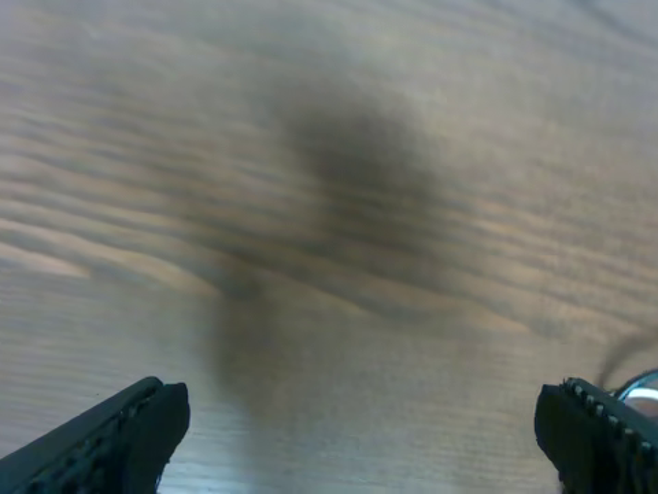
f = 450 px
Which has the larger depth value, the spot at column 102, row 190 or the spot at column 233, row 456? spot at column 102, row 190
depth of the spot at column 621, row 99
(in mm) 282
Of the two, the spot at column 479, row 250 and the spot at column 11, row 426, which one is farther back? spot at column 479, row 250
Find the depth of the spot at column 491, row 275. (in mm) 237
